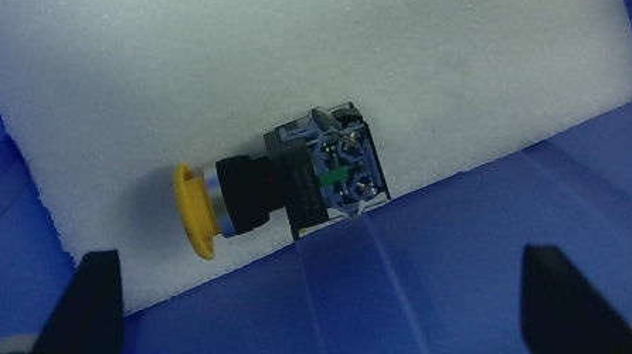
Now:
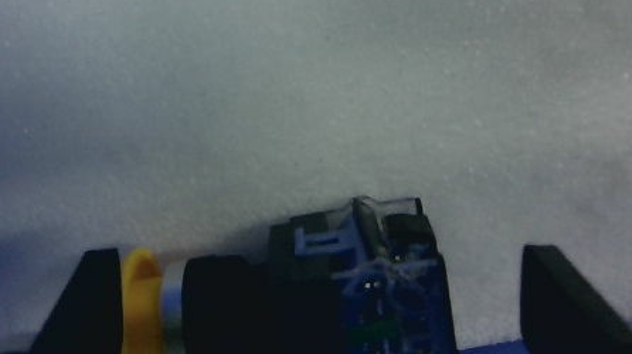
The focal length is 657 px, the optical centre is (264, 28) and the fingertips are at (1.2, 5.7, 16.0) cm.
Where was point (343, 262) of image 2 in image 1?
[311, 137]
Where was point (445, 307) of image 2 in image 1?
[373, 154]
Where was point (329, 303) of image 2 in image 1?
[306, 161]
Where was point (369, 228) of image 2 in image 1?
[323, 119]
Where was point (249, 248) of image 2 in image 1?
[252, 150]
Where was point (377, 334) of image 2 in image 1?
[337, 177]
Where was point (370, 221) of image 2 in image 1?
[323, 116]
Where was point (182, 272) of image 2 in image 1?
[214, 167]
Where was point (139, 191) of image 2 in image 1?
[176, 128]
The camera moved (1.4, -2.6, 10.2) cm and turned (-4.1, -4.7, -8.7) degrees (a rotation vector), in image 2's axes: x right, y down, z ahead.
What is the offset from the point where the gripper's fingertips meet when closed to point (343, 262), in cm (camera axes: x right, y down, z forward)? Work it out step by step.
In image 1: (311, 137)
Lens distortion: small
With the camera's turn undone = (311, 137) rotated by (4.1, 4.7, 8.7) degrees = (351, 100)
Parallax in y = 100 - 262 = -162 px
Pixels from centre = 100 - 28 = 72 px
Depth = (focal length * move down - pixels from centre * move ahead) / parallax = (657 * (-2.6) - 72 * 10.2) / (-162) = (-1708.2 - 734.4) / (-162) = -2442.6 / (-162) = 15.1 cm
Right of the camera = (x - centre x) * depth / focal length = (343 - 264) * 15.1 / 657 = 1.8 cm
Down from the camera = (y - centre y) * depth / focal length = (262 - 28) * 15.1 / 657 = 5.4 cm
Offset = (right, down, depth) - fingertips = (1.8, 5.4, 15.1) - (1.2, 5.7, 16.0) = (0.6, -0.3, -0.9) cm
Would the fingertips close on that exact spot? yes
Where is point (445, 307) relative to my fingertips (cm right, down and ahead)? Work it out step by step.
In image 1: (373, 154)
Lens distortion: small
With the camera's turn undone = (373, 154) rotated by (4.1, 4.7, 8.7) degrees = (410, 127)
Parallax in y = 127 - 307 = -180 px
Pixels from centre = 127 - 28 = 99 px
Depth = (focal length * move down - pixels from centre * move ahead) / parallax = (657 * (-2.6) - 99 * 10.2) / (-180) = (-1708.2 - 1009.8) / (-180) = -2718 / (-180) = 15.1 cm
Right of the camera = (x - centre x) * depth / focal length = (445 - 264) * 15.1 / 657 = 4.2 cm
Down from the camera = (y - centre y) * depth / focal length = (307 - 28) * 15.1 / 657 = 6.4 cm
Offset = (right, down, depth) - fingertips = (4.2, 6.4, 15.1) - (1.2, 5.7, 16.0) = (3.0, 0.7, -0.9) cm
Would the fingertips close on that exact spot? maybe
